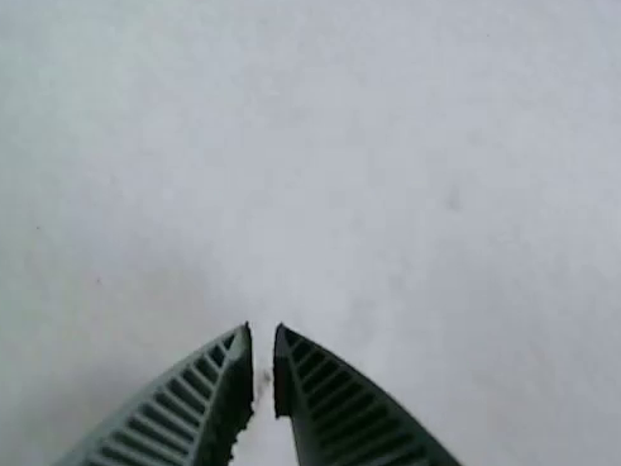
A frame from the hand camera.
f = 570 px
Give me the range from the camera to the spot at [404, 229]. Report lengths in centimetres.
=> about 19.1 centimetres
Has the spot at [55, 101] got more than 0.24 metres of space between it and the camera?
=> nope
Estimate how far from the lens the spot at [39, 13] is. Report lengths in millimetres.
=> about 189 millimetres
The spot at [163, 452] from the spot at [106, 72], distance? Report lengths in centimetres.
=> about 14.0 centimetres
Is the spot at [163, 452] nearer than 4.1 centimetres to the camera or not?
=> nope
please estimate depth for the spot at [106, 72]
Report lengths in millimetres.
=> about 187 millimetres
